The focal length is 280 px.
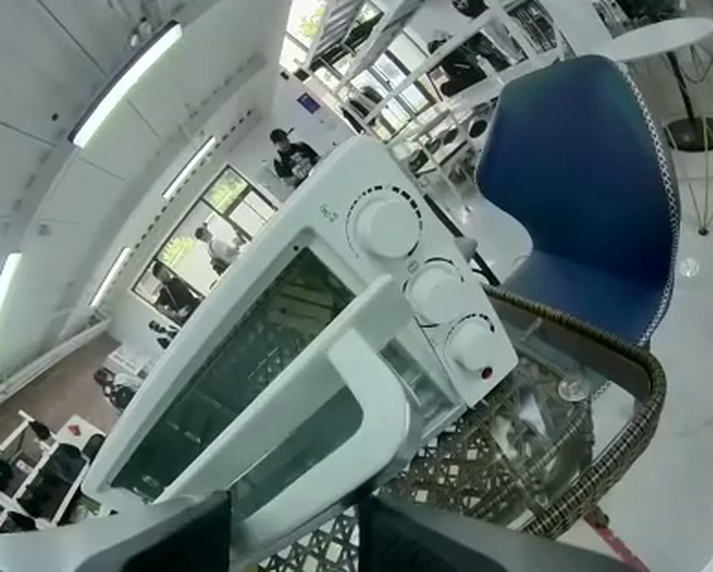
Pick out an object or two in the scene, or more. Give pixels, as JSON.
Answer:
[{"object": "door", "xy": [293, 418]}]

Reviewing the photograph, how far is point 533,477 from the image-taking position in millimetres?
195

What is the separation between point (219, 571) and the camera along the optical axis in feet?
0.175

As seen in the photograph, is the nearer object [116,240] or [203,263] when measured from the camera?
[116,240]

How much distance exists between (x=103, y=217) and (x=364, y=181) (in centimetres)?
444.9

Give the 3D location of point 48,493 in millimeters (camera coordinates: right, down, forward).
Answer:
(-2749, 1725, 1053)

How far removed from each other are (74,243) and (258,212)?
2.957 meters

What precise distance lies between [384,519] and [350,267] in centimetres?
15.3

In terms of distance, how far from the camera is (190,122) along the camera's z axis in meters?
3.467

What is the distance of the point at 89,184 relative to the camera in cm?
226.6

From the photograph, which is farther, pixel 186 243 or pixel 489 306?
pixel 186 243

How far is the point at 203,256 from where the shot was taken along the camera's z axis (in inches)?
173.29

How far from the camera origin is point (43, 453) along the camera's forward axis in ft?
4.299

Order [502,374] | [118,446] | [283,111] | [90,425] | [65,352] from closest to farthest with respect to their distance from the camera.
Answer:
[118,446]
[502,374]
[90,425]
[65,352]
[283,111]

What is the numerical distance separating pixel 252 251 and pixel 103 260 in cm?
473.6

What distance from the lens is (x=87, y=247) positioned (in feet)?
9.409

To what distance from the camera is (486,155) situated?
63.9 centimetres

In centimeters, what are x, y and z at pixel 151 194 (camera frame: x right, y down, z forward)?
(-287.9, -152.6, 344.7)
